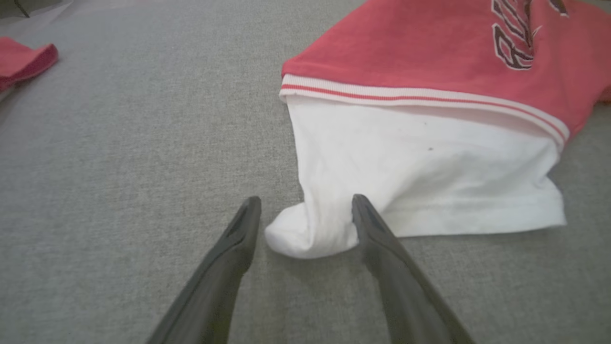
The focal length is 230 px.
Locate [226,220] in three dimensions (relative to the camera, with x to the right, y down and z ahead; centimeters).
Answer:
(-3.6, 1.7, 10.8)

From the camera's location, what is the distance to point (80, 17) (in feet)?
0.83

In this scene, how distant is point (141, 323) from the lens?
8.9 cm

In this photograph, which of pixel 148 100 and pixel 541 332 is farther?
pixel 148 100

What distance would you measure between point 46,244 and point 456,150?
0.20 m

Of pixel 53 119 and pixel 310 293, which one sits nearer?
pixel 310 293

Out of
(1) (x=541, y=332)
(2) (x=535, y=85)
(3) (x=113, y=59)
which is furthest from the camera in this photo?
(3) (x=113, y=59)

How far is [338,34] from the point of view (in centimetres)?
14.4

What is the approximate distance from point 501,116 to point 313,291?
0.412ft

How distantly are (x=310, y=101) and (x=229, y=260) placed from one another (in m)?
0.10

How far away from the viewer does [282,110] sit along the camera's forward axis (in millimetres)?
142

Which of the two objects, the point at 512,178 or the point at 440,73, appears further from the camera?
the point at 440,73

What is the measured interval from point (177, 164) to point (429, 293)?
4.89 inches

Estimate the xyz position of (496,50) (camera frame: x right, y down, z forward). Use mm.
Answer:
(130, -90, 152)

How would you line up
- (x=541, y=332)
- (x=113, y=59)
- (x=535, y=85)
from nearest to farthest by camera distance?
1. (x=541, y=332)
2. (x=535, y=85)
3. (x=113, y=59)

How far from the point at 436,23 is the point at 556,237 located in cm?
14.2

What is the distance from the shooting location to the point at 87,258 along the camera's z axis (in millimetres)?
99

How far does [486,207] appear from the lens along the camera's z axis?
107mm

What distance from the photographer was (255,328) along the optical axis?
0.09 metres

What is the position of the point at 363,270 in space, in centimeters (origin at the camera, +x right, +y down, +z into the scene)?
(2.5, 3.7, 9.8)

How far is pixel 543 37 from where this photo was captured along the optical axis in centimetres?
14.4

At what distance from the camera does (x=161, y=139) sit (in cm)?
13.1

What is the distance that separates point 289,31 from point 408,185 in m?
0.17
